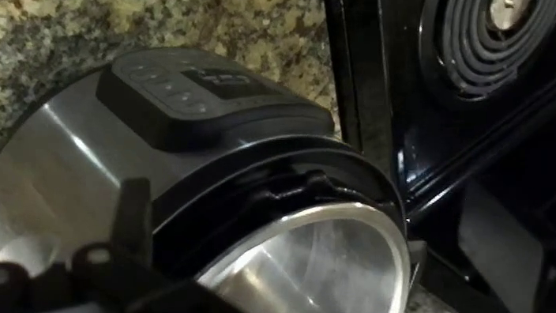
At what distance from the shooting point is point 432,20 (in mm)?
517

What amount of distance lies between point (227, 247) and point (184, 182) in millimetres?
36

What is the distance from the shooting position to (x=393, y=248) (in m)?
0.335

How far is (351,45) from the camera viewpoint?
52.0cm

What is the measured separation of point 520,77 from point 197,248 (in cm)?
49.4

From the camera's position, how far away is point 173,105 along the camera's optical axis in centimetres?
29.3

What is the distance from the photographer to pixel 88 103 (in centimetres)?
33.0

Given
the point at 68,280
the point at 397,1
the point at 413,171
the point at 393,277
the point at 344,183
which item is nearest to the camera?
the point at 68,280

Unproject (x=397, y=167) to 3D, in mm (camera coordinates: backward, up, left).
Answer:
(-587, -10, -115)

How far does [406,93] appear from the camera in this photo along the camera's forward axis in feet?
1.786

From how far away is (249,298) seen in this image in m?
0.413

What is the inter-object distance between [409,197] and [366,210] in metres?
0.330

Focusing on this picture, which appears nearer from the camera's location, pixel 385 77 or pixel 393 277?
pixel 393 277

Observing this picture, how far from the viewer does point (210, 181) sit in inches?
10.44

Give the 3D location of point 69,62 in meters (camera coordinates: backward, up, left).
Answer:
(-0.381, 0.065, 0.143)

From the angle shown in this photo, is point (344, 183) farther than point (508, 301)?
Yes

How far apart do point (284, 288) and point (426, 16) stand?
0.264 metres

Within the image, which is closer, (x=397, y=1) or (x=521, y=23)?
(x=397, y=1)

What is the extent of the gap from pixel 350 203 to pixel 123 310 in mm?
203

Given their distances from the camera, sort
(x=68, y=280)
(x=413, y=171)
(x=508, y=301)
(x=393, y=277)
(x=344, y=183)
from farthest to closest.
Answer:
(x=413, y=171)
(x=393, y=277)
(x=344, y=183)
(x=508, y=301)
(x=68, y=280)

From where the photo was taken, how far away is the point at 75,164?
30.7cm

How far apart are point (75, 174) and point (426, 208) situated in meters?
0.412

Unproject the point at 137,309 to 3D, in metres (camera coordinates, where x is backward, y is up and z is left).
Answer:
(-0.091, -0.025, 0.022)
